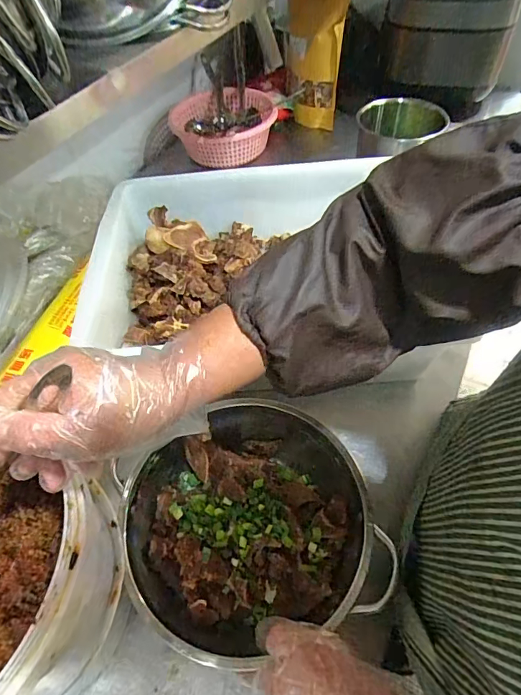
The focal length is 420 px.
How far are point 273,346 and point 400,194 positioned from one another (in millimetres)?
128

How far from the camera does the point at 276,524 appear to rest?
0.460 meters

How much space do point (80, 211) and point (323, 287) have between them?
25.42 inches

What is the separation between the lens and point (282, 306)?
0.290 m

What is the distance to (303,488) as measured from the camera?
0.520 metres

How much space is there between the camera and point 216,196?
789 millimetres

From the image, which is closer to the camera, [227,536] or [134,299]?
[227,536]

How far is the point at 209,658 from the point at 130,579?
102 mm

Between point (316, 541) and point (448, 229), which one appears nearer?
point (448, 229)

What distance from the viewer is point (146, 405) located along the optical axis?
0.890 ft

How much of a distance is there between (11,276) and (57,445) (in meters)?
0.506

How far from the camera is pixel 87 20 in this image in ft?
1.888

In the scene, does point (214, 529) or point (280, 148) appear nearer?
point (214, 529)

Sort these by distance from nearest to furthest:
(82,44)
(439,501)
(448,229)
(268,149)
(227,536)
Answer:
(448,229) < (439,501) < (227,536) < (82,44) < (268,149)

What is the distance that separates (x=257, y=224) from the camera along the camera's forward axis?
2.781 feet

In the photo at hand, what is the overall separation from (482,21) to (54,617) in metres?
1.281

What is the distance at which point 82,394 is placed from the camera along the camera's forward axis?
25.4cm

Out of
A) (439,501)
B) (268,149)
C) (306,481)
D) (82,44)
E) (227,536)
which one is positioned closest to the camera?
(439,501)

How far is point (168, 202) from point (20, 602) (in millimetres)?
661

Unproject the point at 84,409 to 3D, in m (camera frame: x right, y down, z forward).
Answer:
(-0.106, 0.037, 0.253)

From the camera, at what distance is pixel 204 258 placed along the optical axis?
68.6 cm

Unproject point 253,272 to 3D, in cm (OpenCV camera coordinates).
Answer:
(-0.5, -5.5, 30.7)

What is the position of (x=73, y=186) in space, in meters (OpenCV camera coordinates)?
(-0.347, -0.300, 0.775)
